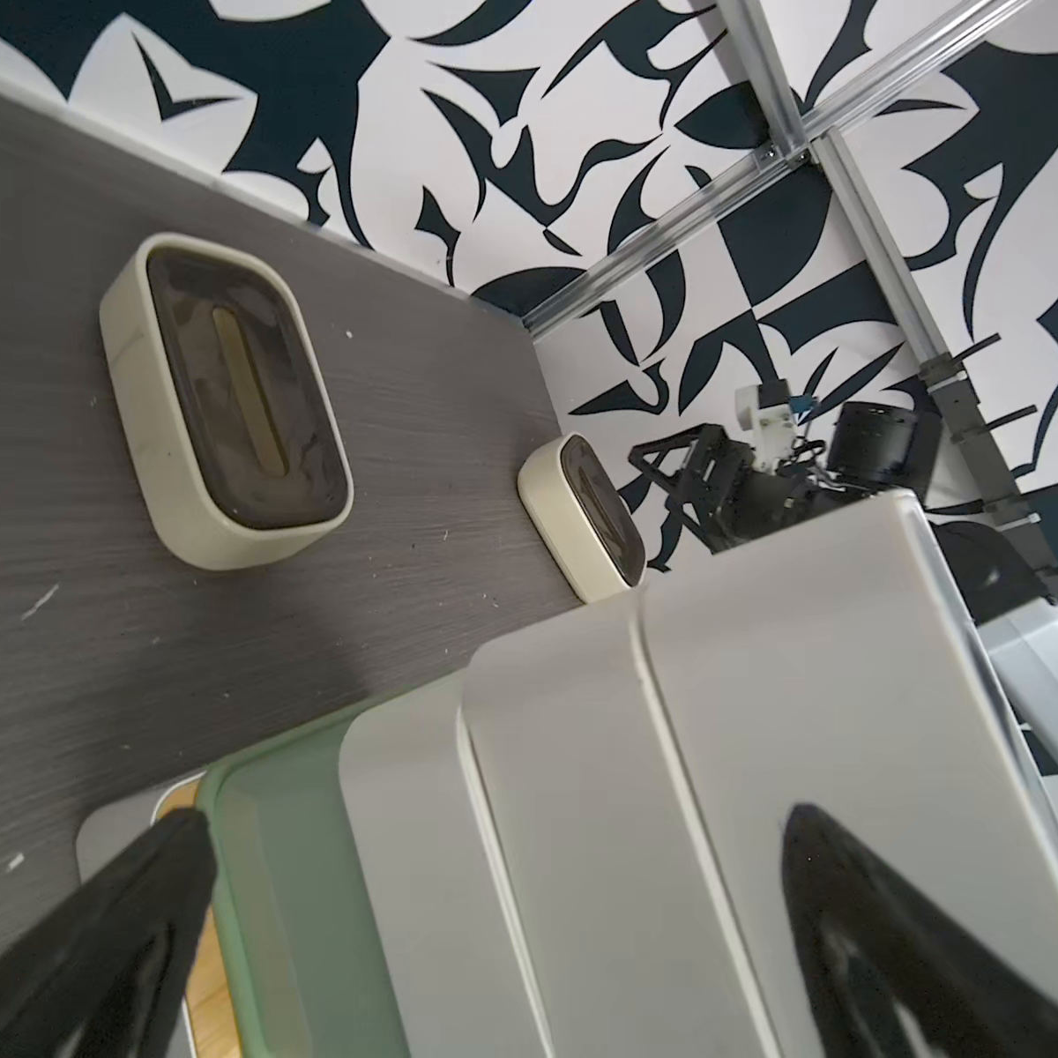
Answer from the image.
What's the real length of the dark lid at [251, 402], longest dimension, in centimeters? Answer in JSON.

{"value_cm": 18.1}

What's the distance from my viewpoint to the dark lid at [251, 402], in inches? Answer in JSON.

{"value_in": 15.2}

